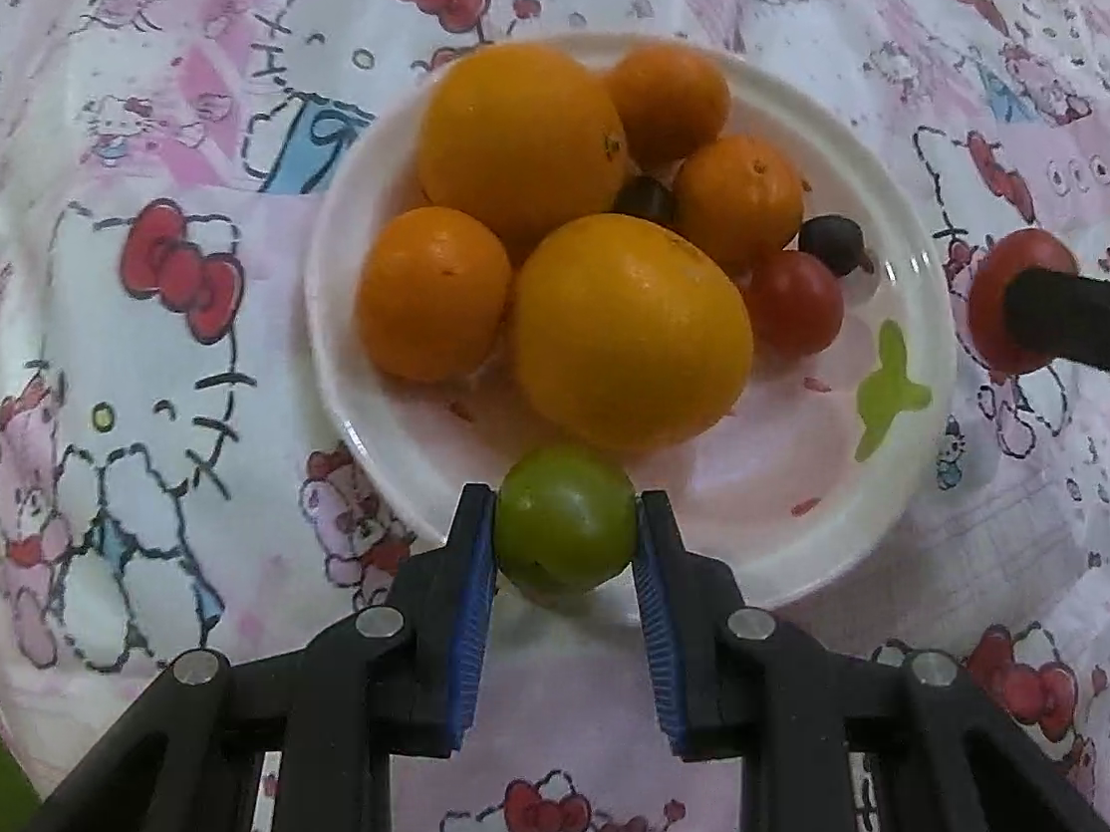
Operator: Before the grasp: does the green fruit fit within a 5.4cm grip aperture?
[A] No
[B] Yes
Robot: B
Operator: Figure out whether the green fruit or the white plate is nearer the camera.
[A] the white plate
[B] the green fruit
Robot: B
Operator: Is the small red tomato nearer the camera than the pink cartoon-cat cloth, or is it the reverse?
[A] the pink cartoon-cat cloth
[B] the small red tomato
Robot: A
